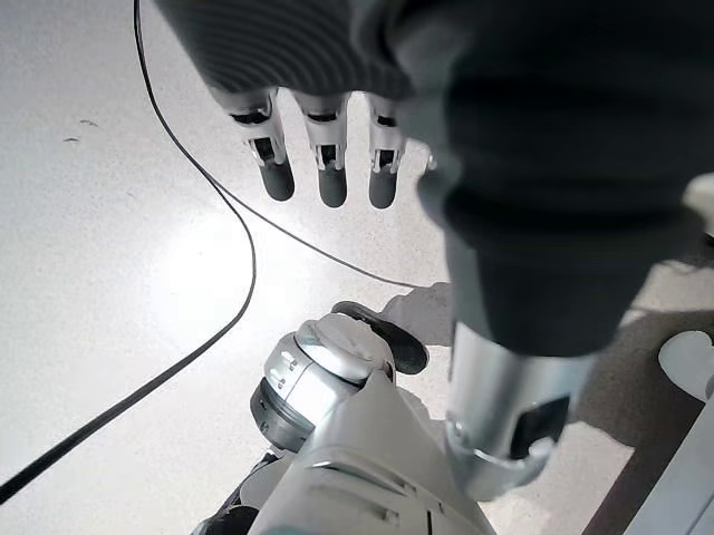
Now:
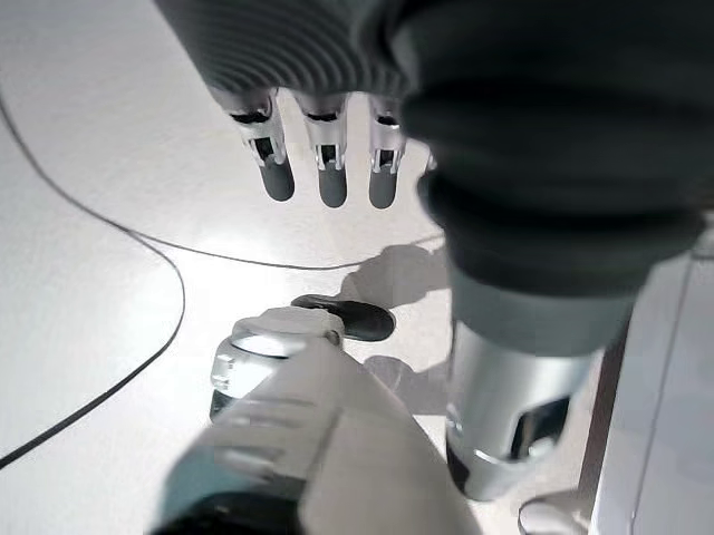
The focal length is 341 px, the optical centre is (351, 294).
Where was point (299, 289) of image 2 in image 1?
[345, 290]
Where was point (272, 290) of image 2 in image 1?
[323, 284]
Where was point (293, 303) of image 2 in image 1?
[341, 307]
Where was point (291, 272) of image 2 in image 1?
[347, 274]
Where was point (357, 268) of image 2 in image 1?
[412, 292]
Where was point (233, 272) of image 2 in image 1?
[293, 254]
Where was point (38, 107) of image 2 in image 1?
[172, 37]
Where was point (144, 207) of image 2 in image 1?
[234, 164]
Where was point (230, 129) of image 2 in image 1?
hidden
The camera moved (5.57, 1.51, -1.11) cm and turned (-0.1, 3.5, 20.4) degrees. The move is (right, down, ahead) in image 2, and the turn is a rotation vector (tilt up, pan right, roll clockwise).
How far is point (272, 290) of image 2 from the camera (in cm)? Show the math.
Same point in image 1: (323, 284)
Lens distortion: small
Without the rotation = (323, 284) rotated by (0.1, -3.5, -20.4) degrees = (300, 297)
Shift in x = 300 - 272 = 28 px
Pixels from centre = 300 - 351 = -51 px
Depth = (focal length × move right - pixels from centre × move ahead) / shift = (341 × 5.57 - (-51) × (-1.11)) / 28 = (1899.37 - 56.61) / 28 = 1842.76 / 28 = 65.8 cm
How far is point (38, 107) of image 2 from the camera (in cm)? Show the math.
Same point in image 1: (172, 37)
Lens distortion: small
Without the rotation = (172, 37) rotated by (0.1, -3.5, -20.4) degrees = (61, 111)
Shift in x = 61 - 38 = 23 px
Pixels from centre = 61 - 351 = -290 px
Depth = (focal length × move right - pixels from centre × move ahead) / shift = (341 × 5.57 - (-290) × (-1.11)) / 23 = (1899.37 - 321.9) / 23 = 1577.47 / 23 = 68.6 cm
